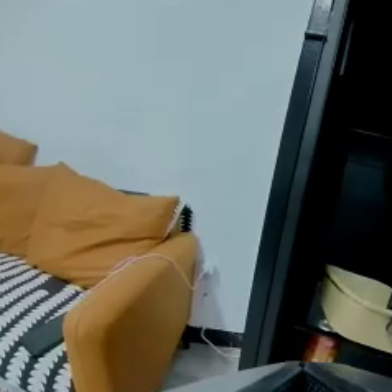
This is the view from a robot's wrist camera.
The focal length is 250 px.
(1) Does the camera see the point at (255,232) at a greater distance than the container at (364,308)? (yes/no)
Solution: Yes
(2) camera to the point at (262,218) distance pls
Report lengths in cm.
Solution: 93.1cm
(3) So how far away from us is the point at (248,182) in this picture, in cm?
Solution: 94.0cm
